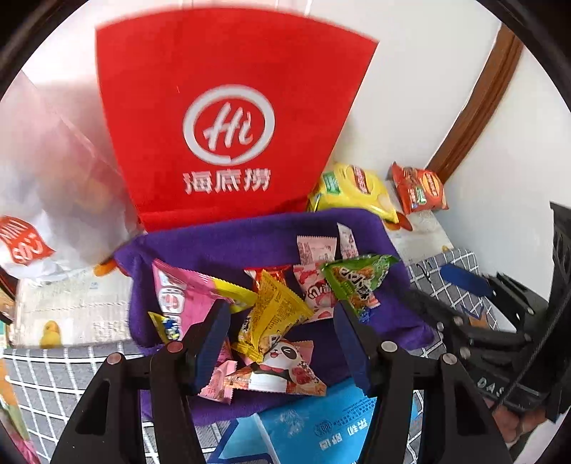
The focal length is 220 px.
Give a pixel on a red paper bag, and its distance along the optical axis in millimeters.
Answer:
(228,129), 174 millimeters

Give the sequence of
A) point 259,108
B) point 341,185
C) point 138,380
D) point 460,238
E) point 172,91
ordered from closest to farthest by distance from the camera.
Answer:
point 138,380 → point 172,91 → point 259,108 → point 341,185 → point 460,238

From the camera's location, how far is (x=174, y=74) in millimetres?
111

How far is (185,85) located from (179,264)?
199 mm

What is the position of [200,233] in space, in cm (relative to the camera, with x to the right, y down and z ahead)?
(-9.8, -1.7, 25.2)

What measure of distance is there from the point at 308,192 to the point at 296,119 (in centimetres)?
10.9

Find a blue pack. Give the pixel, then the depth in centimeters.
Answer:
(321, 420), 14.2 centimeters

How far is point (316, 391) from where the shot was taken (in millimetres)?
145

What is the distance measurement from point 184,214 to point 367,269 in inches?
8.70

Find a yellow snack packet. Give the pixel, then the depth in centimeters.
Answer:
[271,317], 18.3 centimeters

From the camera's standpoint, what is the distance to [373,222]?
0.32 meters

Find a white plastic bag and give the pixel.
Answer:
[43,186]

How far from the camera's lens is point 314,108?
0.17 metres

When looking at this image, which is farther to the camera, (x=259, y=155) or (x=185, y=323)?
(x=259, y=155)

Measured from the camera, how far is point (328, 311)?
0.24m

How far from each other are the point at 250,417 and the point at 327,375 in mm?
93

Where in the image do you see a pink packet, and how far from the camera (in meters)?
[178,296], 0.162 meters

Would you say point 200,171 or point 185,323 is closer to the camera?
point 185,323

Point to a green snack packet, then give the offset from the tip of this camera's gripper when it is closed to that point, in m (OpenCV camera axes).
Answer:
(357,278), offset (0.081, -0.002, 0.093)

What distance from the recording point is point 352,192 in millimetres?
342

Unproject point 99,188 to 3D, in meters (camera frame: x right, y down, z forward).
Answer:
(-0.203, -0.066, 0.174)

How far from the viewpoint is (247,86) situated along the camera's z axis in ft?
0.46

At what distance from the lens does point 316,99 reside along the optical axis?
16.4 centimetres
